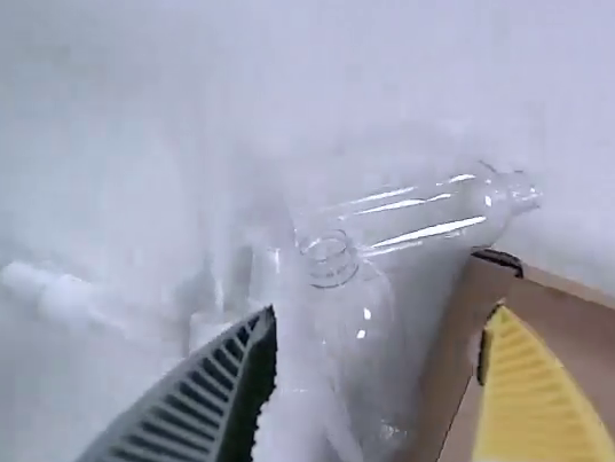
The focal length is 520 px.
What is the distance between the surface at (449,212) and the surface at (397,222), measured point to point (mm)? Just the number.

26

What is the distance between the surface at (517,119) and the surface at (360,259), measured point to point (mm)? Just the number.

103

What is the distance between the surface at (85,380) and the surface at (252,107), measured point to point (mm)? Just the number.

146

